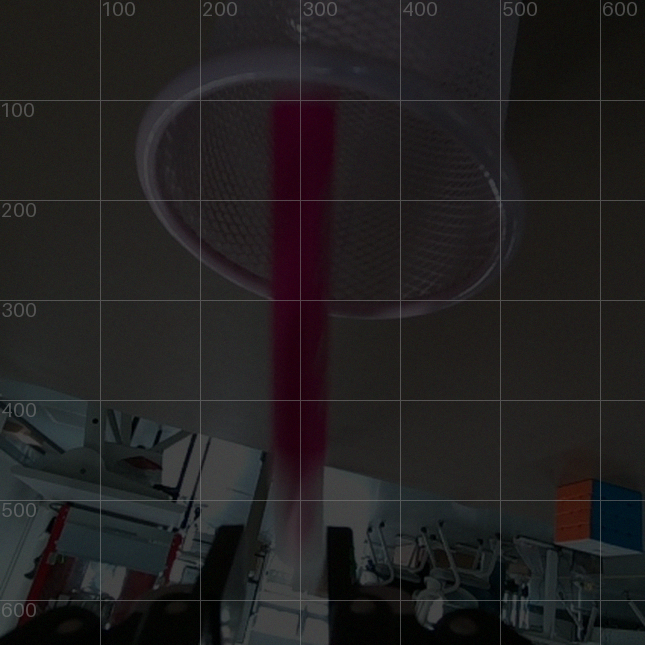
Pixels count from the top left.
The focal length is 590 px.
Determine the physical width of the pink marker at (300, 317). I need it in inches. 0.5 inches
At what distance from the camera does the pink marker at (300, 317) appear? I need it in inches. 5.2 inches
